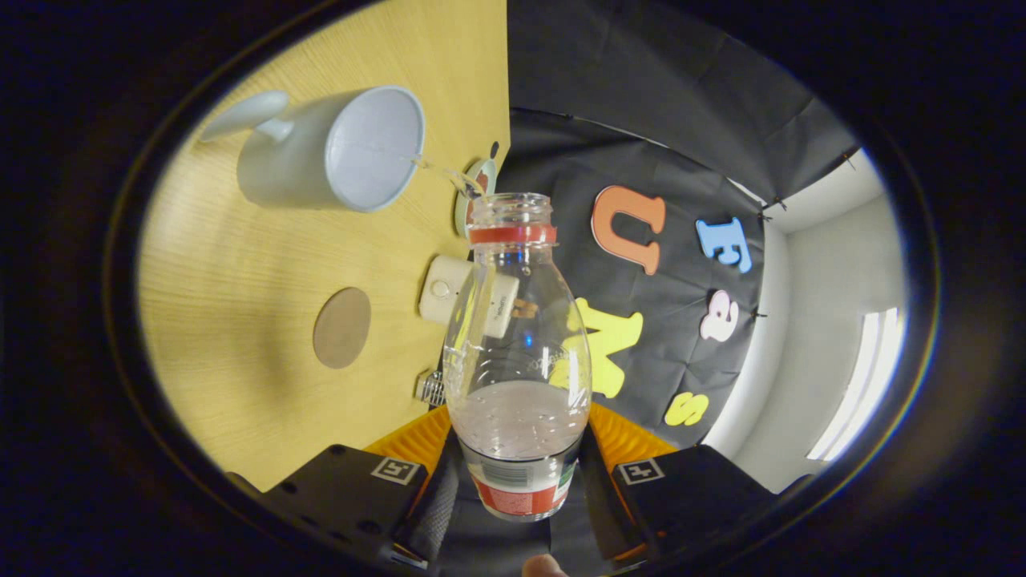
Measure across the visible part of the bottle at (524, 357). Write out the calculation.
Real size ≈ 5.9 cm
Edge pixels: (443, 357), (589, 357)
Apparent size = 589 - 443 = 146 px
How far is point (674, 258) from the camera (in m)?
0.914
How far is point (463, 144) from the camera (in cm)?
39.8
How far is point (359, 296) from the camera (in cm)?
28.7
